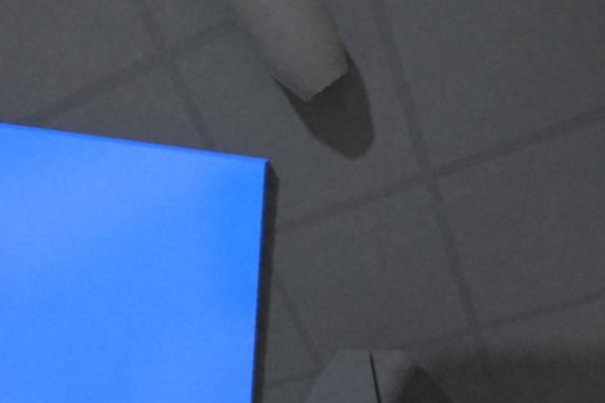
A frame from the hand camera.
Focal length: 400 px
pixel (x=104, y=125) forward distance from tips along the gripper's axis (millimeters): 7
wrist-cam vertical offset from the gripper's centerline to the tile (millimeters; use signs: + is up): 16
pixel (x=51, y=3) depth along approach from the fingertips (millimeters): 8
